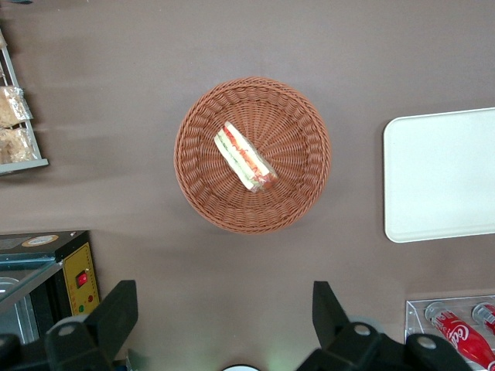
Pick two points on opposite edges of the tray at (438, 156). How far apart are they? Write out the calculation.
Actual span ≈ 26.3 cm
Opposite edges: (438, 113), (440, 237)
Span in the image = sqrt((440 - 438)^2 + (237 - 113)^2) = 124 px
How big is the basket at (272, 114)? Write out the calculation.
Actual span ≈ 29.1 cm
Opposite edges: (197, 211), (308, 100)
Span in the image = sqrt((308 - 197)^2 + (211 - 100)^2) = 157 px
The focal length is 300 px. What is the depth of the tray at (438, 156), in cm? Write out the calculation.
Depth = focal length * actual span / span in the image = 300 * 26.3 / 124 = 63.6 cm
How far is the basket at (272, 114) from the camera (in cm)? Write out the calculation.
Depth = focal length * actual span / span in the image = 300 * 29.1 / 157 = 55.6 cm
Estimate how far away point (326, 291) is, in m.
0.133
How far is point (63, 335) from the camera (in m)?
0.101
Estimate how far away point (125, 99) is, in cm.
59.0
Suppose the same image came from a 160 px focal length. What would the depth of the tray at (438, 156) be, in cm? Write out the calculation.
Depth = focal length * actual span / span in the image = 160 * 26.3 / 124 = 33.9 cm
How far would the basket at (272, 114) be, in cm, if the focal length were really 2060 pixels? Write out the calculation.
Depth = focal length * actual span / span in the image = 2060 * 29.1 / 157 = 381.8 cm
